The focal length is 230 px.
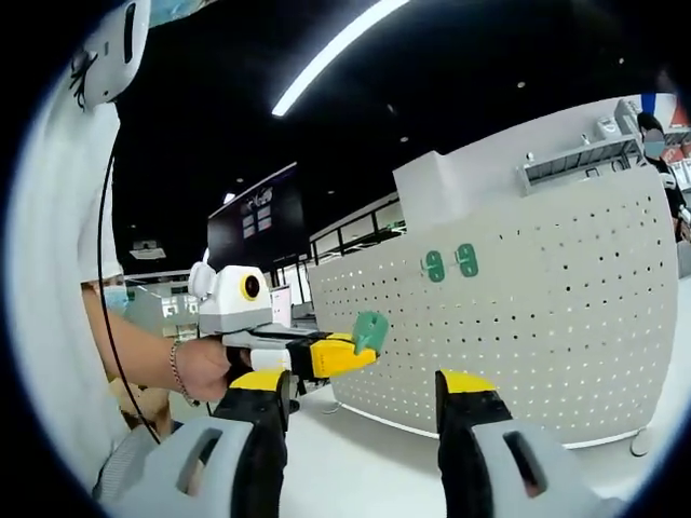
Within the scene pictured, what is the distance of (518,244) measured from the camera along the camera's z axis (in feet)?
0.744

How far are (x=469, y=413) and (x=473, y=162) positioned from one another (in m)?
3.036

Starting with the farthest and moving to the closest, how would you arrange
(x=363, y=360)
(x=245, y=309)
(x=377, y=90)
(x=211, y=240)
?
(x=377, y=90), (x=211, y=240), (x=245, y=309), (x=363, y=360)

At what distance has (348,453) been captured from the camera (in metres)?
0.318

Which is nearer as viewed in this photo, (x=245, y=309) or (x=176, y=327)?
(x=245, y=309)

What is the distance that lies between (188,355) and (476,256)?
35.5 centimetres

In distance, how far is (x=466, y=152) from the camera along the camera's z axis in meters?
2.440

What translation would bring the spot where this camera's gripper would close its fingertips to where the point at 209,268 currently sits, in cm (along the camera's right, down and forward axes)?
(-16.2, -5.2, 7.0)

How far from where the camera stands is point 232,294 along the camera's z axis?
18.7 cm

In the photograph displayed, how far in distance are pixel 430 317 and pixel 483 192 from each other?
8.686ft

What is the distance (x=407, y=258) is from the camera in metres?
0.351

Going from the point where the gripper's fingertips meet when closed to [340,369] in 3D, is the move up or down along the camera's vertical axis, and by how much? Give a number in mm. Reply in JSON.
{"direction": "down", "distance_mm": 23}

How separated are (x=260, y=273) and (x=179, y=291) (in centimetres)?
611.5

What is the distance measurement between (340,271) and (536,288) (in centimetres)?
36.2

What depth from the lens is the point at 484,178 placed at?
232.4 cm

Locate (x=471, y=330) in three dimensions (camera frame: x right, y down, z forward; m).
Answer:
(0.156, 0.091, 0.279)

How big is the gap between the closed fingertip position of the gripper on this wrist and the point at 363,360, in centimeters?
3.7

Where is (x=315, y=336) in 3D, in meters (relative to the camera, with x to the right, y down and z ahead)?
(-0.038, 0.064, 0.195)

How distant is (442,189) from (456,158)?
21.01 inches

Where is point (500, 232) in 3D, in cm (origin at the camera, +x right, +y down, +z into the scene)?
(17.7, -4.0, 24.4)

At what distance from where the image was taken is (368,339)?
165 millimetres

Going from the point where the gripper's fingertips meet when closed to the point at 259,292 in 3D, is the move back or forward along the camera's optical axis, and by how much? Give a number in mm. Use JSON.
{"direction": "forward", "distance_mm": 91}

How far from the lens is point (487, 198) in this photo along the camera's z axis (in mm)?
2330

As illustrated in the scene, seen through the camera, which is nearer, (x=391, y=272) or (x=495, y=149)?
(x=391, y=272)

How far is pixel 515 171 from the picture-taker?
6.583 ft

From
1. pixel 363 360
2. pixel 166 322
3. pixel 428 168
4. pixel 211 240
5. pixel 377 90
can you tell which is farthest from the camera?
pixel 166 322

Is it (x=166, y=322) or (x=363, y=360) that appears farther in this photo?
(x=166, y=322)
